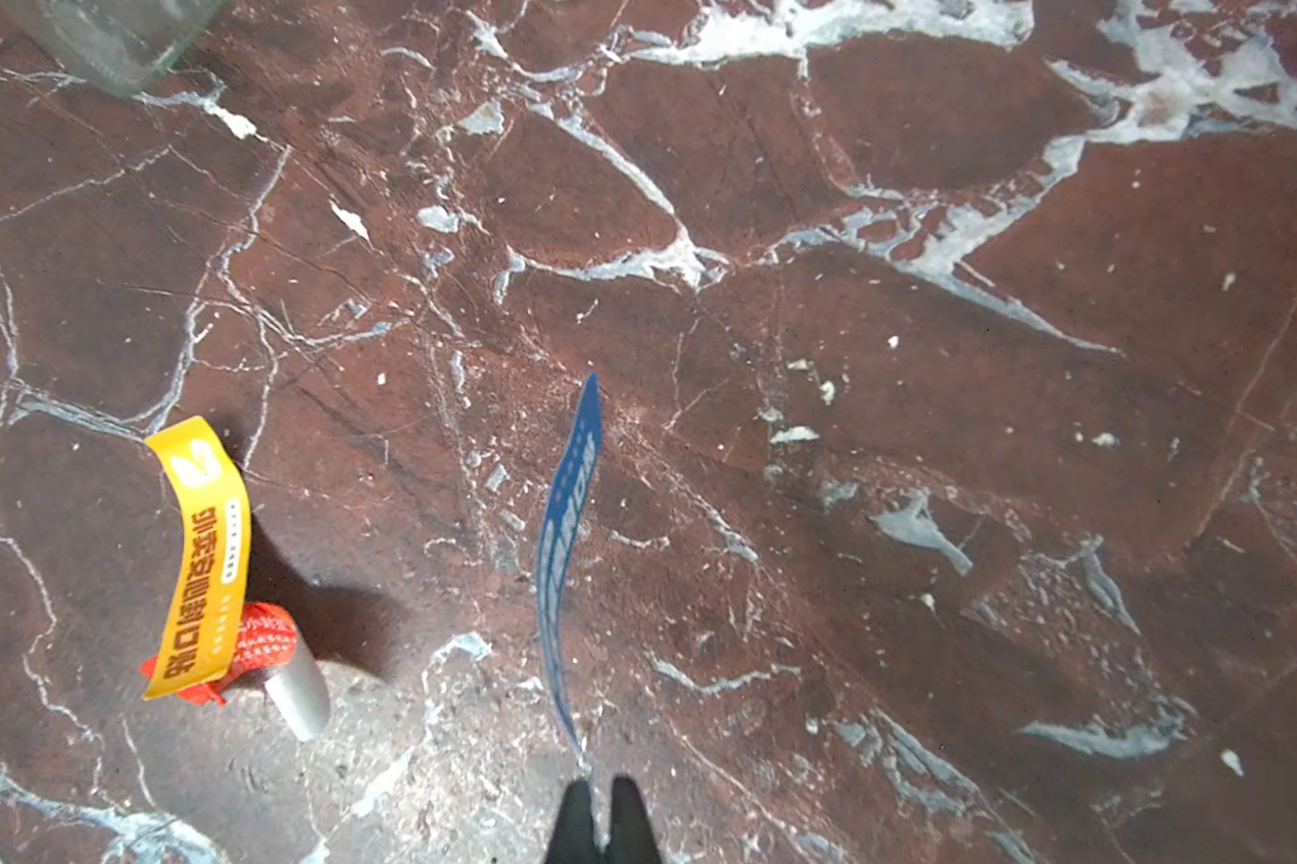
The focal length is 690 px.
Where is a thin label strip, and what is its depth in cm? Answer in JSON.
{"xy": [200, 631], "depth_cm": 17.9}
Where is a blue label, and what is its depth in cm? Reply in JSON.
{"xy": [588, 427], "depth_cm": 19.1}
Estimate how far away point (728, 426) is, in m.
0.189
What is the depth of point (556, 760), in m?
0.183
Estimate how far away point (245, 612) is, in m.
0.184
